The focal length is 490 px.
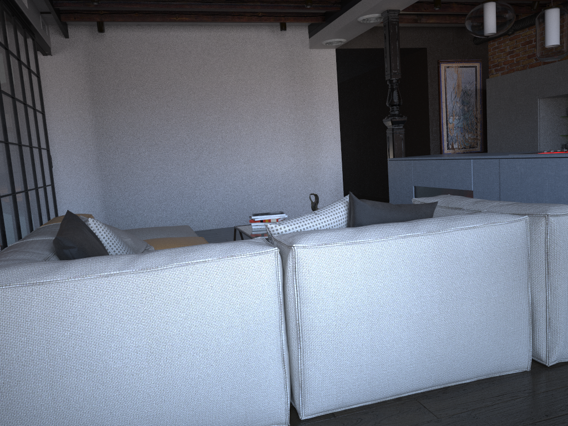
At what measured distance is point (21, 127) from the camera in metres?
4.11

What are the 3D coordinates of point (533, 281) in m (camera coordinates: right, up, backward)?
(1.04, -0.27, -2.06)

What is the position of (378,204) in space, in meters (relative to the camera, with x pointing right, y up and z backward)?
(0.41, 0.05, -2.13)

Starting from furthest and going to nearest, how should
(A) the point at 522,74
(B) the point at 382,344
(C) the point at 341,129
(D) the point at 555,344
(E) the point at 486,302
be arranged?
(C) the point at 341,129, (A) the point at 522,74, (D) the point at 555,344, (E) the point at 486,302, (B) the point at 382,344

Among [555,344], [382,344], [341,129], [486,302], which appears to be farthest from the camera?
[341,129]

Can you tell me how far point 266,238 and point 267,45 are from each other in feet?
14.2

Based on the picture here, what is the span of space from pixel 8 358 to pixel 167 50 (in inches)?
223

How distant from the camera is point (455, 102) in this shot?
7684 mm

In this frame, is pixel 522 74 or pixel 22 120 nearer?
pixel 22 120

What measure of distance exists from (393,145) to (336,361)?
3965 millimetres

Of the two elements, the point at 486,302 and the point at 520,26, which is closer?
the point at 486,302

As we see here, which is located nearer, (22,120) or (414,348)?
(414,348)

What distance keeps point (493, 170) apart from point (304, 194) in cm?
376

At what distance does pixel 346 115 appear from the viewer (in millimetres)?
10587

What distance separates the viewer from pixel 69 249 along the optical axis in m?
2.01

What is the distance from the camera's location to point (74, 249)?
2.01 meters

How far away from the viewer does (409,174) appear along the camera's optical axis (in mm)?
4771

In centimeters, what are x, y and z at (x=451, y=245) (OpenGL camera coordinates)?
(64, -11, -188)

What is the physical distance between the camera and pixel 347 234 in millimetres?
1834

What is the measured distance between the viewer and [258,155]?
22.7ft

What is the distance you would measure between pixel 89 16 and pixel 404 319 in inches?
208

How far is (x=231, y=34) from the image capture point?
6.66m

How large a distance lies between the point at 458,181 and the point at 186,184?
3819 mm
